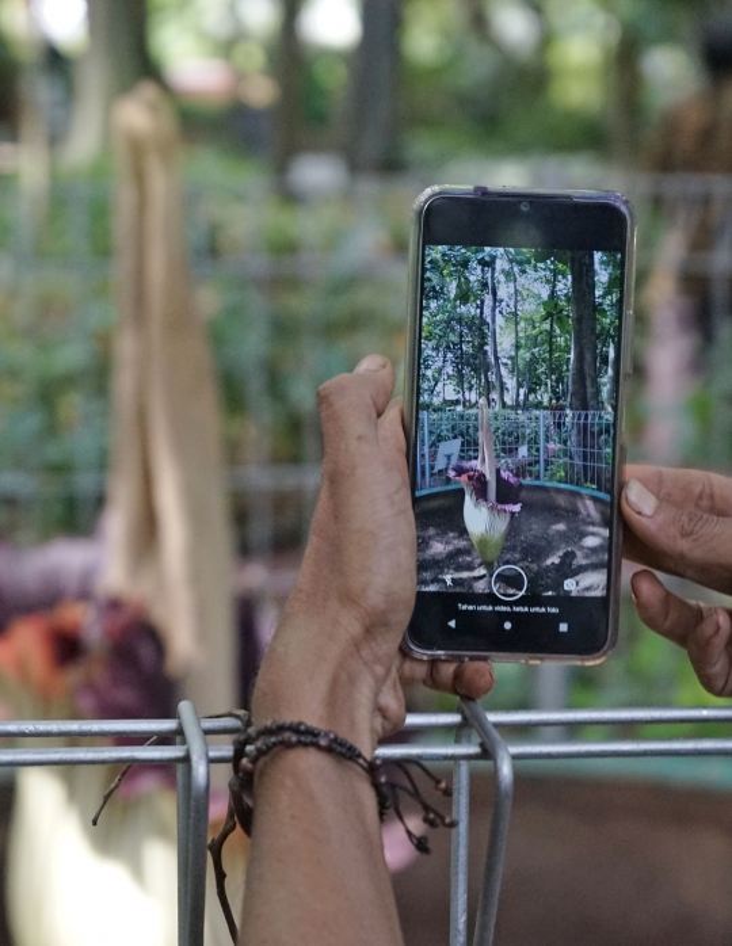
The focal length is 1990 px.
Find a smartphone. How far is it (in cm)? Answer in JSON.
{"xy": [519, 419], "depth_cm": 68.4}
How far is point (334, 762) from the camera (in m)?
0.624
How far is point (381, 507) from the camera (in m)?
0.664
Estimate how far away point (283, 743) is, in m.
0.619
